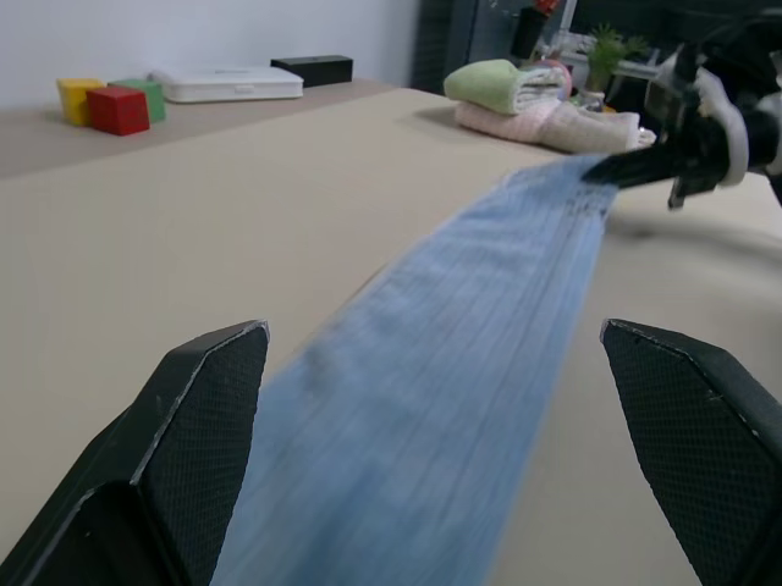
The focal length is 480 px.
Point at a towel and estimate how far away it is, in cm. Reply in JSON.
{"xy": [395, 432], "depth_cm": 19.1}
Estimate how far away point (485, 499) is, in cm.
17.3
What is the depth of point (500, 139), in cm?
66.0
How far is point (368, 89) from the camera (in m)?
0.845
